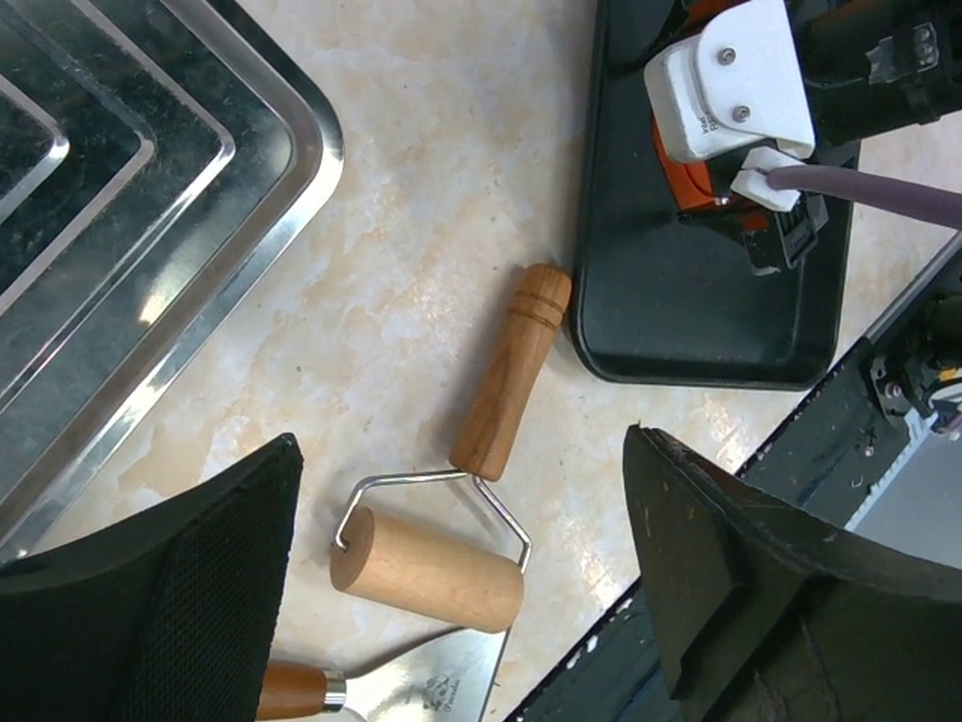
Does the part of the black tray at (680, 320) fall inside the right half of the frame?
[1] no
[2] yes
2
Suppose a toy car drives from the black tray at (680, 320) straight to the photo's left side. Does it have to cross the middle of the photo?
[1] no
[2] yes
2
